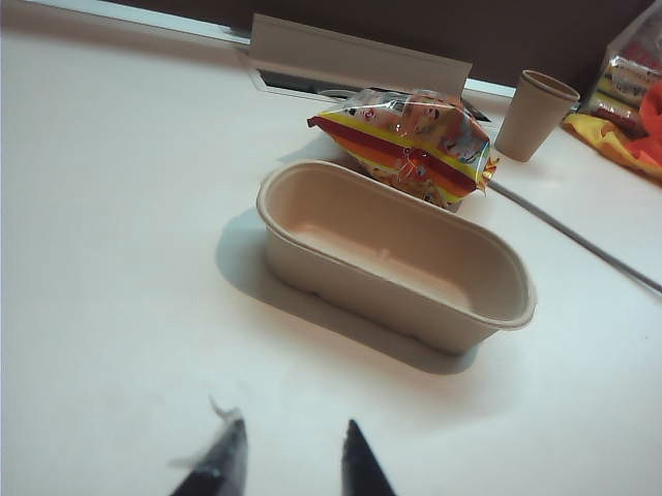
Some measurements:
The box at (342,284) sits 287mm from the camera.
Between the bag at (408,145) and pixel (412,24), the more distant from the lens is pixel (412,24).
Comparing pixel (583,210) and pixel (632,143), the smaller distance from the camera belongs to pixel (583,210).
Depth-wise, pixel (85,27) exceeds pixel (279,409) by 297mm.
Pixel (217,416) lies at roughly 226mm from the camera.
Relative to the camera, pixel (97,257) sits at a depth of 278mm.
